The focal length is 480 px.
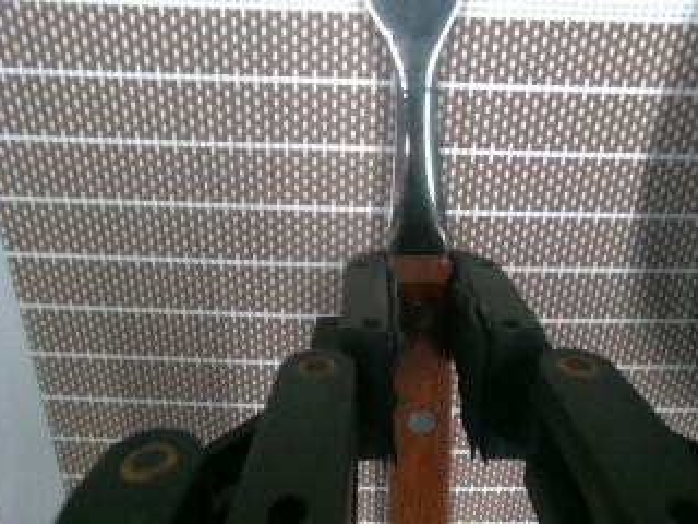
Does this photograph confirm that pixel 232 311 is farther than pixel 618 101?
Yes

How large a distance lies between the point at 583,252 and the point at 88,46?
11.0 centimetres

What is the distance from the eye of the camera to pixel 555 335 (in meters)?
0.110

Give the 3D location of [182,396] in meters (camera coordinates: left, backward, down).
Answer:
(0.042, -0.123, 0.034)

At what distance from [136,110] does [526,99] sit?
3.07 inches

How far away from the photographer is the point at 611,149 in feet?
0.310

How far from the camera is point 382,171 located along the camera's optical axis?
0.315 ft

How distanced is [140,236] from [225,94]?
0.122 ft

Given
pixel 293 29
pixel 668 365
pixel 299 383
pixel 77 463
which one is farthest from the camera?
pixel 77 463

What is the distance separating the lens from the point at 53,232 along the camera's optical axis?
10.8cm

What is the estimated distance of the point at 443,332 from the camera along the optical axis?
0.087 meters

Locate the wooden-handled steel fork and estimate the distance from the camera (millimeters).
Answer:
[419,208], 82 millimeters

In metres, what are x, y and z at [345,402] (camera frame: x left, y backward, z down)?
(0.000, -0.062, 0.018)

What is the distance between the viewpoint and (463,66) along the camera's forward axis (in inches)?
3.56

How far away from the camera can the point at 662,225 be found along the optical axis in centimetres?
9.9

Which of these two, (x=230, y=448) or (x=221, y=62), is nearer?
(x=230, y=448)

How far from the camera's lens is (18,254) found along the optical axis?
0.111m

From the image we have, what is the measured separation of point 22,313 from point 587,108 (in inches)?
5.30
